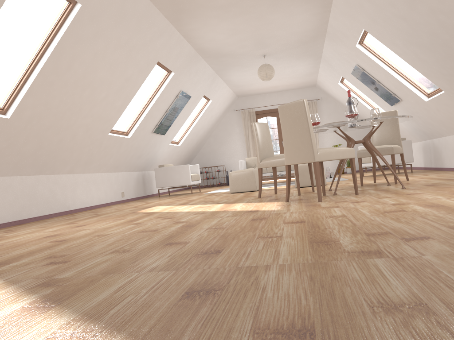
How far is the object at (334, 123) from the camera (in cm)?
434.9
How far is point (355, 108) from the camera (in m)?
4.560
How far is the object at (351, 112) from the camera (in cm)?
423.2
